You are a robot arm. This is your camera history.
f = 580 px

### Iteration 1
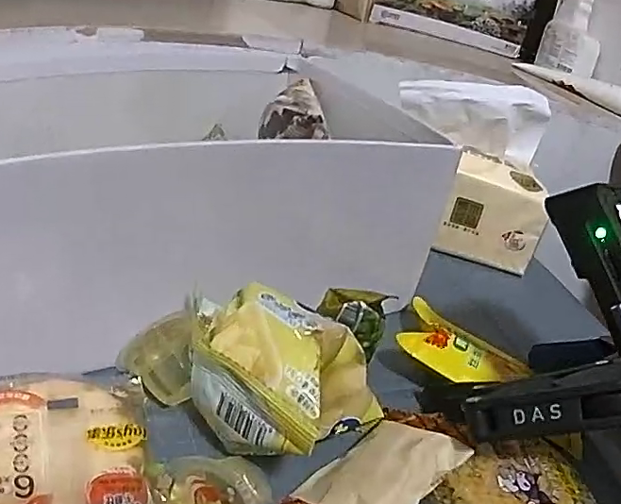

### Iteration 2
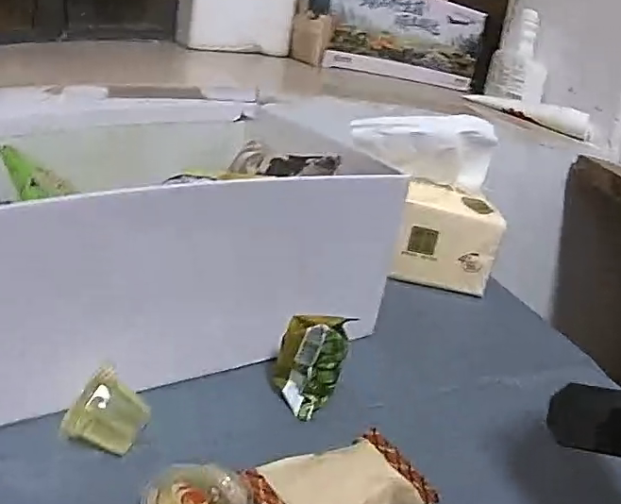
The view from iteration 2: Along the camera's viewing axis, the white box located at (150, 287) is 28.1 cm out.
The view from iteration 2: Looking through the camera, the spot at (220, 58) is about 77.5 cm away.
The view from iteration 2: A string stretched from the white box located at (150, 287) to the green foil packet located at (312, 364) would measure 9.4 cm.
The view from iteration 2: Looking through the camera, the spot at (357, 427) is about 31.5 cm away.
